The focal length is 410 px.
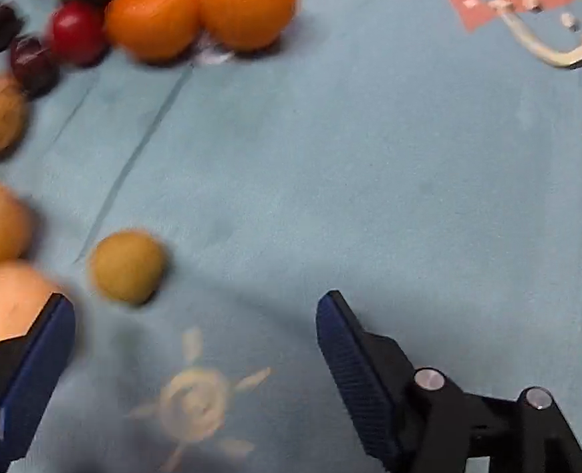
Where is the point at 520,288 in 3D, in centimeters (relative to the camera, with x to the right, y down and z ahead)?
(9.9, 2.4, 15.4)

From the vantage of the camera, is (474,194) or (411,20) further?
(411,20)

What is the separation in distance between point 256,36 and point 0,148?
13.0 centimetres

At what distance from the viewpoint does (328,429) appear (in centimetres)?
13.9

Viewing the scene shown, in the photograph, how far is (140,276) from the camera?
5.36 inches

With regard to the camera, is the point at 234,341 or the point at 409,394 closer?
the point at 409,394

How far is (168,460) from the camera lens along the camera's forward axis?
133 mm

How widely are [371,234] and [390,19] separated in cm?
11.7

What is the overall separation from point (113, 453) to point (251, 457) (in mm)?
53

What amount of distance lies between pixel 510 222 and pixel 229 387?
13.3 centimetres

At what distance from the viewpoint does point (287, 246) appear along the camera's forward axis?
159 mm

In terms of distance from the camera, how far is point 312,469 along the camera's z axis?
0.442 feet

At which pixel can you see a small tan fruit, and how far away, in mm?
[128,266], 134 mm

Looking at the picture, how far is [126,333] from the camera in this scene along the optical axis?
0.15m

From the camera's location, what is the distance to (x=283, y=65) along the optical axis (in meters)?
0.18

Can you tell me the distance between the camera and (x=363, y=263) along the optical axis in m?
0.16

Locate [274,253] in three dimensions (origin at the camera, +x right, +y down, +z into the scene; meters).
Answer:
(-0.006, 0.006, 0.158)

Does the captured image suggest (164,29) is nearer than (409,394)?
No
